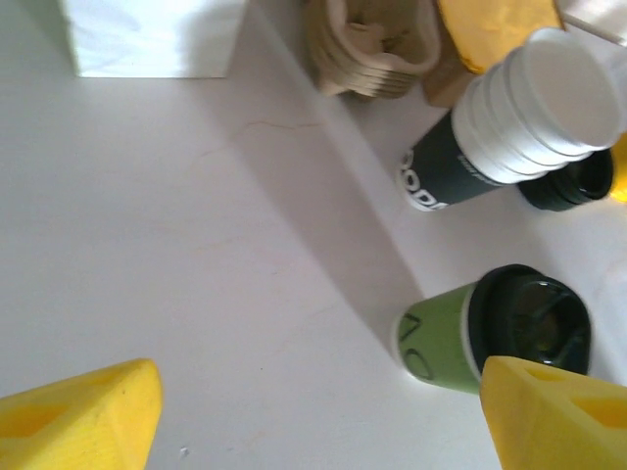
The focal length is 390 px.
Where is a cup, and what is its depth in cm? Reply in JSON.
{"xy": [516, 312], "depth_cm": 21.6}
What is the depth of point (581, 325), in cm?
22.9
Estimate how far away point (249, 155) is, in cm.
31.5
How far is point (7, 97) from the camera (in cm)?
25.6
